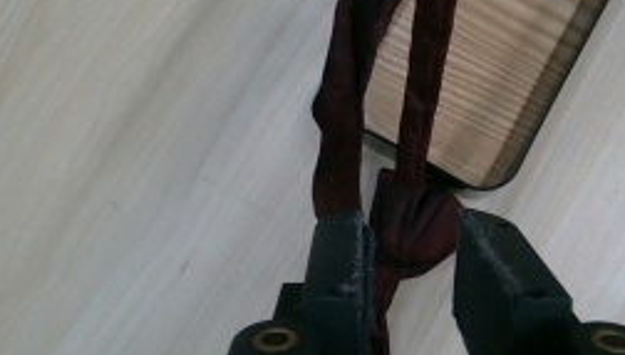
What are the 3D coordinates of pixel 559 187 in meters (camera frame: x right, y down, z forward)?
(0.130, 0.005, 0.272)

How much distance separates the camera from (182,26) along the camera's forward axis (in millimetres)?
314

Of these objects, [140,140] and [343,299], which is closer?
[343,299]

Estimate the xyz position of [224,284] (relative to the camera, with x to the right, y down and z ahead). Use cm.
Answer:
(-4.5, 5.6, 28.3)

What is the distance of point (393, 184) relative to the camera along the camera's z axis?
26.7cm

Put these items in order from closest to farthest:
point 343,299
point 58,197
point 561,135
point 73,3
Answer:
point 343,299
point 561,135
point 58,197
point 73,3

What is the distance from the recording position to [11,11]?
12.92 inches

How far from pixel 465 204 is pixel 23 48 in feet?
0.850

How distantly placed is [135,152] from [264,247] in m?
0.088

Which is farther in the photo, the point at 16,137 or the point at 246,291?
the point at 16,137

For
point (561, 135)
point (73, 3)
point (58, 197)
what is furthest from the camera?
point (73, 3)

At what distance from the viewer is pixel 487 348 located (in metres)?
0.082

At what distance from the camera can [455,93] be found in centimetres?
28.1

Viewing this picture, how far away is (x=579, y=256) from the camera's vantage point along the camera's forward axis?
10.39 inches

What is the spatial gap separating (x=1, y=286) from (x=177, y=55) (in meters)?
0.155

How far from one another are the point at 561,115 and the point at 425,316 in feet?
0.424

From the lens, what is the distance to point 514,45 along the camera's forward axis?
0.924ft

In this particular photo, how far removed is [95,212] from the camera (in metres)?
0.299

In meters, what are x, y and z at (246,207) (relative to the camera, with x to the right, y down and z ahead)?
(-0.034, 0.016, 0.289)

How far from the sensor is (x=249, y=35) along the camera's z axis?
0.308 metres

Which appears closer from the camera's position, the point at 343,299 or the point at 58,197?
the point at 343,299

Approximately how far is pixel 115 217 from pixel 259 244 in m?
0.079

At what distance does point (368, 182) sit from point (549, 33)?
0.408 feet
